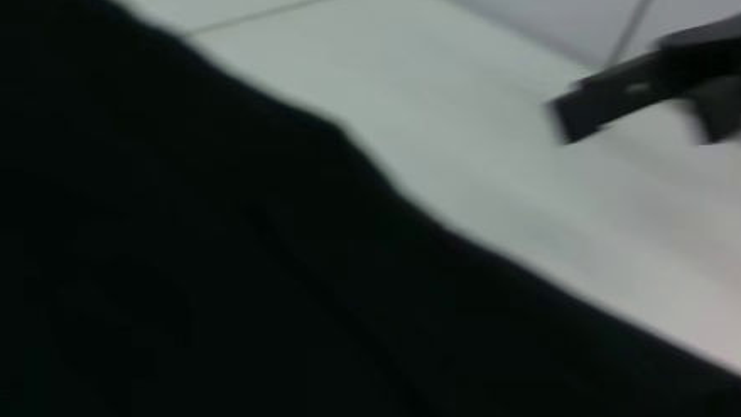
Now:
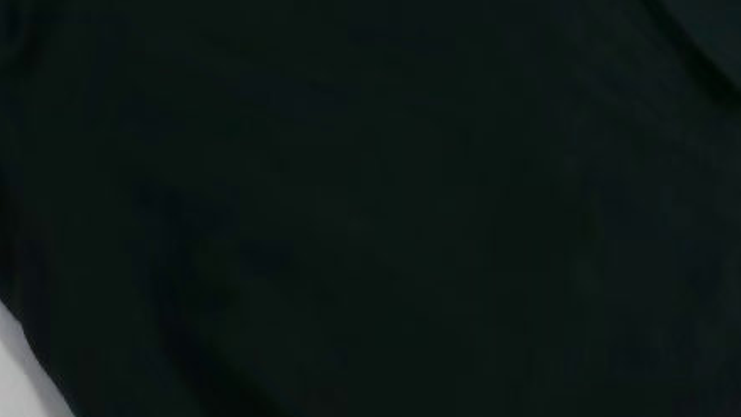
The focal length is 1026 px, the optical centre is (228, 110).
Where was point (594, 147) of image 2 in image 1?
out of view
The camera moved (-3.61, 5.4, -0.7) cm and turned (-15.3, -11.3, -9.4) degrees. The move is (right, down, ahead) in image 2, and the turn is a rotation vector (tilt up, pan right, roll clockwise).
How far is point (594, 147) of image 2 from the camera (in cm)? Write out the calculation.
Match in image 1: out of view, so can't triangulate
Depth by eye ≈ 35.2 cm
